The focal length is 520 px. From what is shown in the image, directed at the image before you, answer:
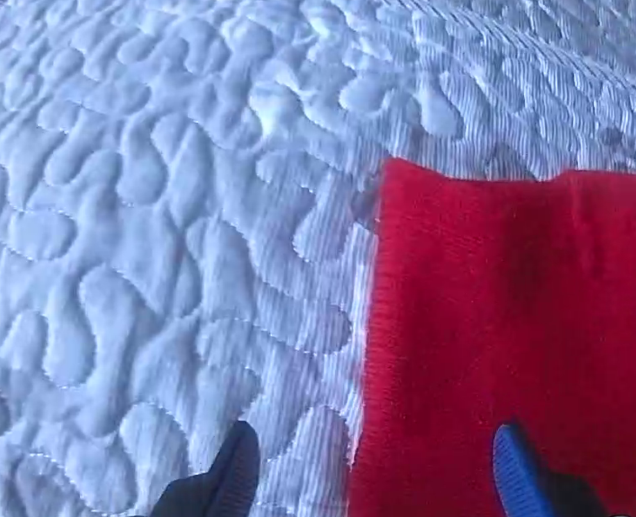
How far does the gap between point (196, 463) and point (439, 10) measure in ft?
0.740

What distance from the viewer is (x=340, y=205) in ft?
0.589

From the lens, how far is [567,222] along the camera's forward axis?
0.180 metres

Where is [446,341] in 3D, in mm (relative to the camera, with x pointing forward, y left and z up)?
(150, -38, -25)

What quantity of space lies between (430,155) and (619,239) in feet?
0.271

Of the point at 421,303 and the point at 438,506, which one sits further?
the point at 421,303

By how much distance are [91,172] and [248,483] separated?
12.9cm

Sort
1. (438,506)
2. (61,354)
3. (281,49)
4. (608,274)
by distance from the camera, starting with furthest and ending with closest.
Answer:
(281,49) > (608,274) > (61,354) > (438,506)

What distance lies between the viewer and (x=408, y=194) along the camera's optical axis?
166mm

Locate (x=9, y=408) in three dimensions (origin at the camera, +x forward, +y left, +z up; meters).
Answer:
(0.141, 0.101, -0.046)

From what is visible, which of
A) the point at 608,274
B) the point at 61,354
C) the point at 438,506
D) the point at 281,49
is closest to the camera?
the point at 438,506

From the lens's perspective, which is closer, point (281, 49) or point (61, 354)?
point (61, 354)

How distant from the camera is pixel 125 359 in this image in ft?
0.496

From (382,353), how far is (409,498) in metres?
0.043

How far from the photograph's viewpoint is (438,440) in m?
0.139

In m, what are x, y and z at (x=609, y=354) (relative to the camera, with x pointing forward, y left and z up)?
(0.157, -0.101, -0.032)

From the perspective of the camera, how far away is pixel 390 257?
158 mm

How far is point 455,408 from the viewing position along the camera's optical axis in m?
0.143

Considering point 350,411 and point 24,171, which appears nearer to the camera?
point 350,411

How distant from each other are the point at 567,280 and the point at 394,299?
0.068m

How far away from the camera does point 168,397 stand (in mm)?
148

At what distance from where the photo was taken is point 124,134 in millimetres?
186

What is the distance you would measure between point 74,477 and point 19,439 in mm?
23
